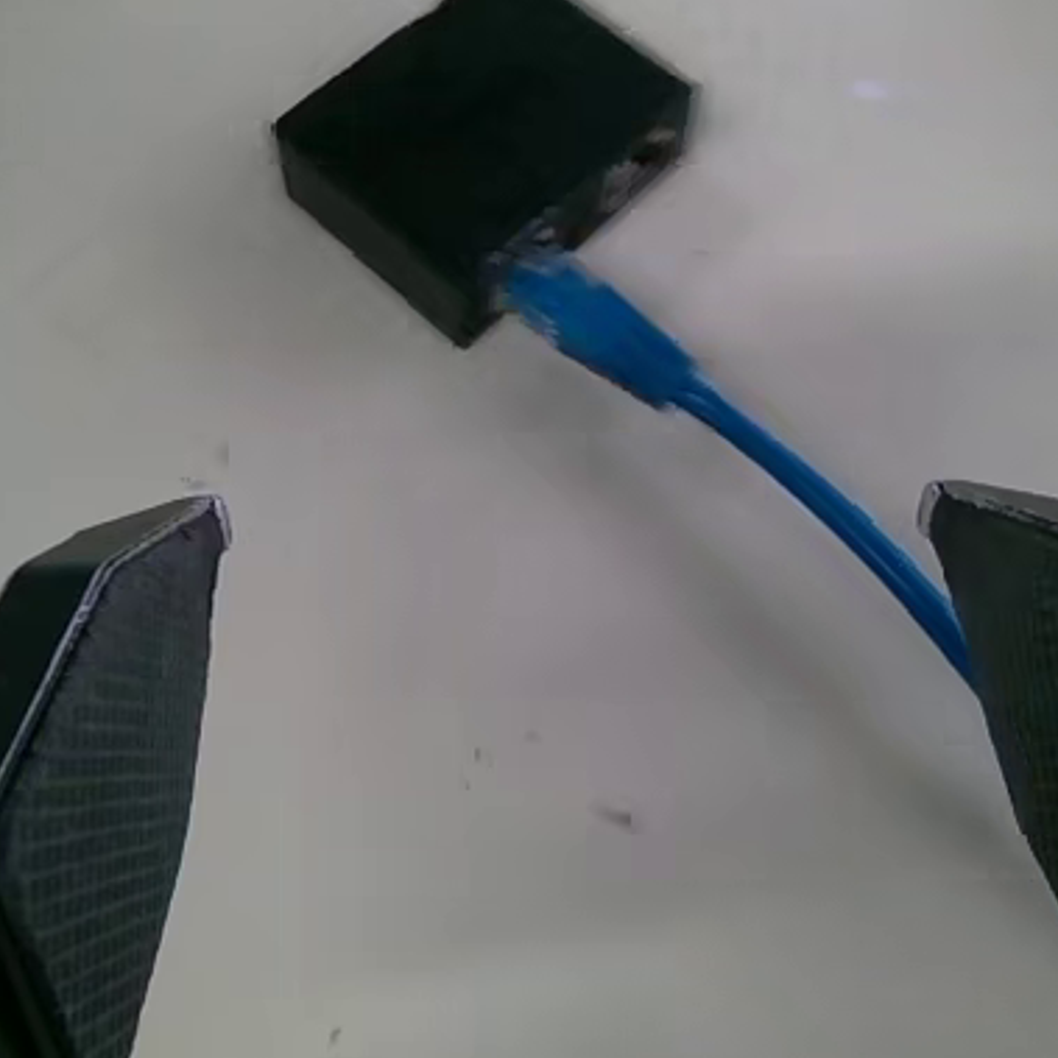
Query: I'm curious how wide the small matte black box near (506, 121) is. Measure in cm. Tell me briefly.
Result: About 5.6cm.
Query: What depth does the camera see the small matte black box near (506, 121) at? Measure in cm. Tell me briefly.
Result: Roughly 17.7cm from the viewpoint.
